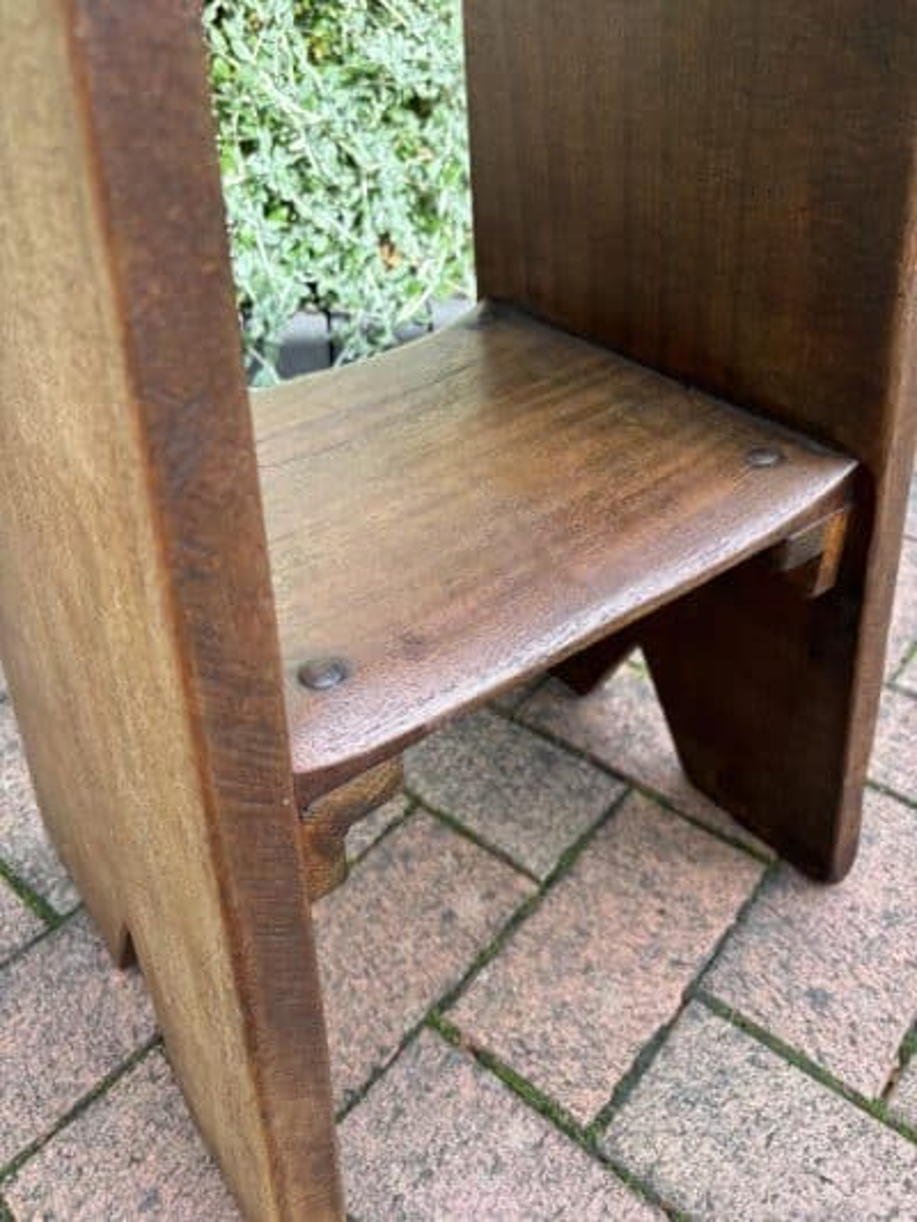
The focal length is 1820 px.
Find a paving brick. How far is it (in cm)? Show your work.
Pixel: (608, 954)
Endpoints: (516, 1069), (704, 833)
Size in pixels = √((704 − 516)² + (1069 − 833)²) = 302 px
True size ≈ 16.1 cm
Depth = focal length × true size ÷ size in pixels = 1820 × 16.1 ÷ 302 = 97.0 cm
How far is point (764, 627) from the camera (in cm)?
96.3
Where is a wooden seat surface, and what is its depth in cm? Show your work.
Pixel: (496, 519)
Endpoints: (280, 597), (798, 436)
Size in pixels = √((798 − 280)² + (597 − 436)²) = 542 px
True size ≈ 24.6 cm
Depth = focal length × true size ÷ size in pixels = 1820 × 24.6 ÷ 542 = 82.6 cm
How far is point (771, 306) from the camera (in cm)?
86.2
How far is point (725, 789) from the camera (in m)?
1.049
